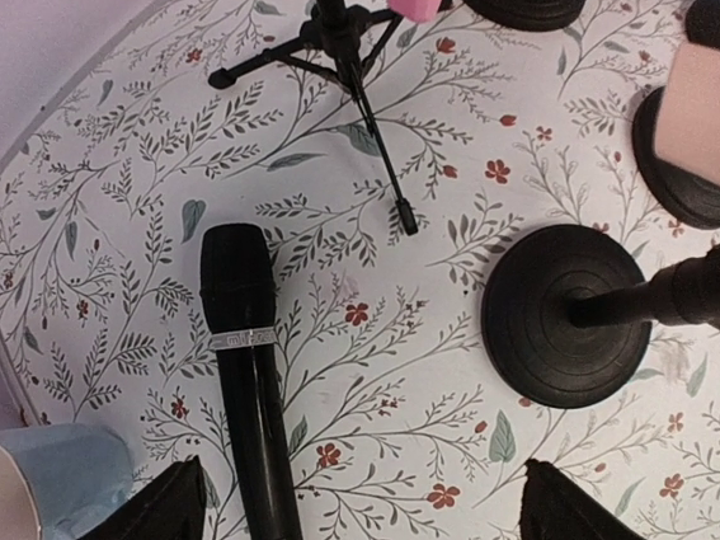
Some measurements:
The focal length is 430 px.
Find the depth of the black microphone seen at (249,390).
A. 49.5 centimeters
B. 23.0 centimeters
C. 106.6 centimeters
B. 23.0 centimeters
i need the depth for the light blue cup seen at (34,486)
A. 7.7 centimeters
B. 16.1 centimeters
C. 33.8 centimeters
B. 16.1 centimeters
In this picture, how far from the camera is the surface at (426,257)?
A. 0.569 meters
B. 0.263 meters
B. 0.263 meters
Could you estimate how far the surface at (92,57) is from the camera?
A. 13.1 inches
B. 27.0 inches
A. 13.1 inches
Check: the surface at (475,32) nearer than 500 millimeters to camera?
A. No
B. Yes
B. Yes
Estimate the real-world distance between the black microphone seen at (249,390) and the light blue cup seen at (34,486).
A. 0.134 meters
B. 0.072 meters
A. 0.134 meters
